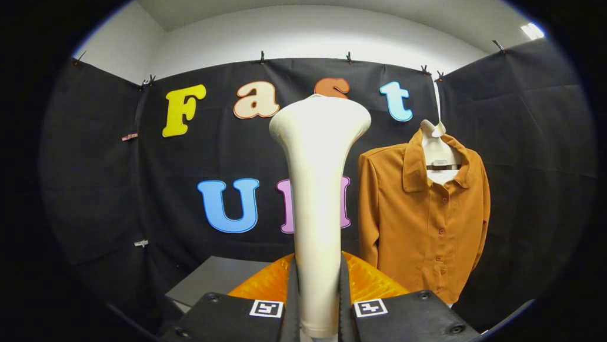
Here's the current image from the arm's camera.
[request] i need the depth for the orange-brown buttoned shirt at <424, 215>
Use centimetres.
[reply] 39.7
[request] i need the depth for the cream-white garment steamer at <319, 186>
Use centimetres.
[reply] 12.7
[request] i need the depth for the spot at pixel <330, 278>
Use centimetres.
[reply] 10.4
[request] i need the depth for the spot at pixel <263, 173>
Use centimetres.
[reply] 92.6
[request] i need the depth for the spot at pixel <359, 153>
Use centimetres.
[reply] 96.8
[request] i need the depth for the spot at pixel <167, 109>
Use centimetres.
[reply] 84.0
